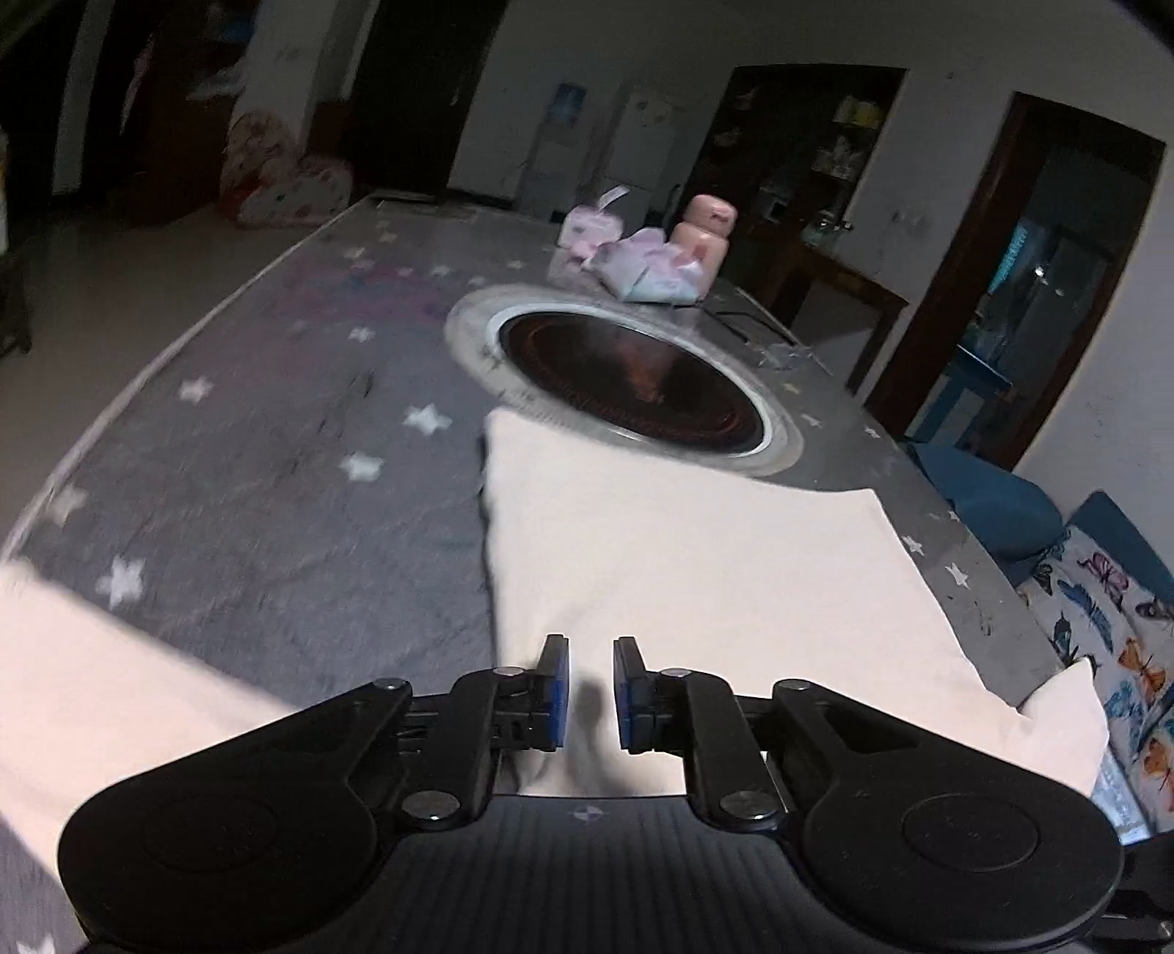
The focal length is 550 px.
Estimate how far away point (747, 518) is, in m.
0.301
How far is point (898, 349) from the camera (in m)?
2.161
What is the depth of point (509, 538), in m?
0.224
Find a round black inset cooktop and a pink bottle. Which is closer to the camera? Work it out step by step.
Round black inset cooktop: pixel (637, 382), depth ≈ 43.3 cm
Pink bottle: pixel (711, 220), depth ≈ 64.9 cm
Comparison: 43.3 < 64.9
Closer: round black inset cooktop
